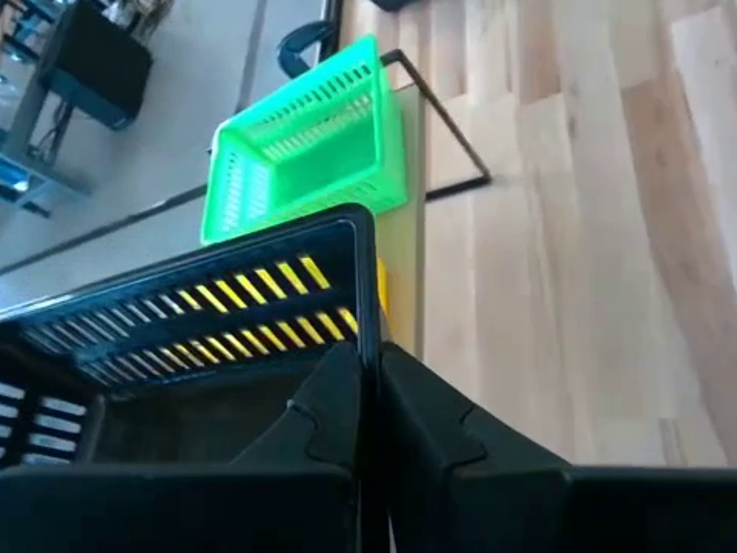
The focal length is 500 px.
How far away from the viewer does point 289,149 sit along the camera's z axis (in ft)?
1.342

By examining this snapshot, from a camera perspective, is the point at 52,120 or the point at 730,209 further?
the point at 52,120

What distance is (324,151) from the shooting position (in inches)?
15.57

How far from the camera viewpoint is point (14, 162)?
117.45 inches

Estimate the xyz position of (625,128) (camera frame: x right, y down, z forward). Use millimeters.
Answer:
(212, -123, 428)

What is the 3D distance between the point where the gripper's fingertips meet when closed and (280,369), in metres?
0.062

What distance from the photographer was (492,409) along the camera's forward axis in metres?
0.401

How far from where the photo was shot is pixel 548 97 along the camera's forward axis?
1.580 ft

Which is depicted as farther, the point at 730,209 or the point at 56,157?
the point at 56,157

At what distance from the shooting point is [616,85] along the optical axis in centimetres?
44.8

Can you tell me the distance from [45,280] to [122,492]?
368.7cm

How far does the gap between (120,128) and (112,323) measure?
143.06 inches

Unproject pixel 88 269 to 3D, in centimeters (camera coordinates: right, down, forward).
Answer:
(-163.9, -4.1, 277.8)

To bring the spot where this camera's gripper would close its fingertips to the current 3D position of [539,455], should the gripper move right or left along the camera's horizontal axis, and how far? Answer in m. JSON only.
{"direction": "right", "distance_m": 0.019}

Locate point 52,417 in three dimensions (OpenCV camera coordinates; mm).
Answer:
(-117, 52, 174)

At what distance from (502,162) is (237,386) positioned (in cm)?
38.8

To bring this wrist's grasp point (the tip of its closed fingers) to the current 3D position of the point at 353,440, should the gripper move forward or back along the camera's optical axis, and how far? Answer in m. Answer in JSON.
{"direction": "back", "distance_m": 0.045}

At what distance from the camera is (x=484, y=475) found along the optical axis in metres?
0.055

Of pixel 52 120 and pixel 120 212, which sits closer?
pixel 120 212

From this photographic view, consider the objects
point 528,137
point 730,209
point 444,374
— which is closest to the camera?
point 730,209

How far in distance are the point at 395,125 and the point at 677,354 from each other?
9.65 inches

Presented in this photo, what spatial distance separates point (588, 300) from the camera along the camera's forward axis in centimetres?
39.3

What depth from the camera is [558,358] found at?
0.389 meters

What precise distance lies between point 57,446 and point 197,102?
2.976m

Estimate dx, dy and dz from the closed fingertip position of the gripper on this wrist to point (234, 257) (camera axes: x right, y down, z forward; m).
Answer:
(-0.038, -0.025, 0.024)

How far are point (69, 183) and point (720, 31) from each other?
11.669ft

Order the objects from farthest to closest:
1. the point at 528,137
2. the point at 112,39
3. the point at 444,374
the point at 112,39 > the point at 528,137 > the point at 444,374
